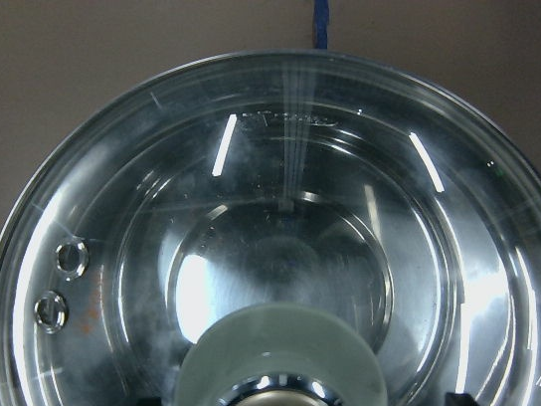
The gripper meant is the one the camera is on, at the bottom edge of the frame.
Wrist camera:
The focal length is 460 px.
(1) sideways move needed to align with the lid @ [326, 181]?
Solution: right by 0.022 m
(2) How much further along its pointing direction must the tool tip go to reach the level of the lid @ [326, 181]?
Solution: 0.107 m
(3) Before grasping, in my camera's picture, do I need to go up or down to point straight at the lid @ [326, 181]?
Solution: up
